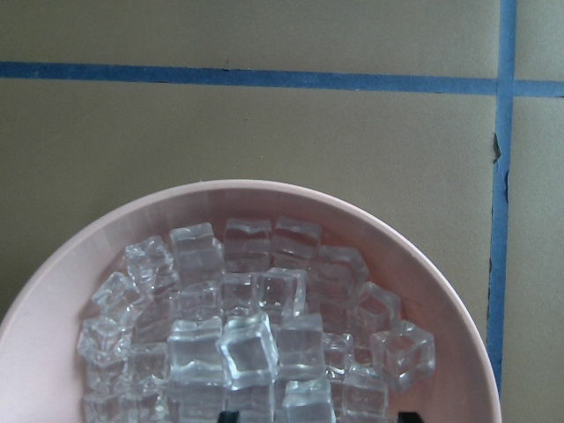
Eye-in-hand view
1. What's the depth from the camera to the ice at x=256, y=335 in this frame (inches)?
7.6 in.
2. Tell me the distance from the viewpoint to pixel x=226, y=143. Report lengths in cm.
25.3 cm.
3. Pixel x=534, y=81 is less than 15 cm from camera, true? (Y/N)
N.
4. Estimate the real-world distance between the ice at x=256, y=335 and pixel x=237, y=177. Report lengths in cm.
10.2 cm.
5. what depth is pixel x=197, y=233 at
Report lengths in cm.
20.3 cm.
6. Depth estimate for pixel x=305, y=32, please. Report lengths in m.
0.253 m.
